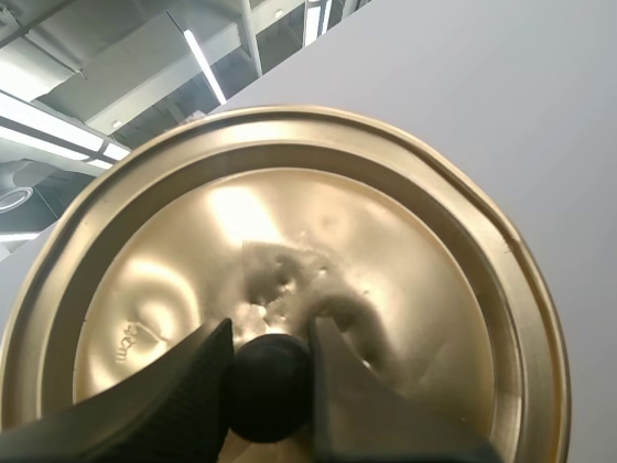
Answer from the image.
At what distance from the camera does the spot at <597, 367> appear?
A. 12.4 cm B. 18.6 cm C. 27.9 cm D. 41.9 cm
D
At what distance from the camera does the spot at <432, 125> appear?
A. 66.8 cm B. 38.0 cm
B
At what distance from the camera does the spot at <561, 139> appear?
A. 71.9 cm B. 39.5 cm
B
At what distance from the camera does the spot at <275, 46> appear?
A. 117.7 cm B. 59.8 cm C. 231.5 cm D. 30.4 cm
C
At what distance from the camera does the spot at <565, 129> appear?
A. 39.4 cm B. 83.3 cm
A
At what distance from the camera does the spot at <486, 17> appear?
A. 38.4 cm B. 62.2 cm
A
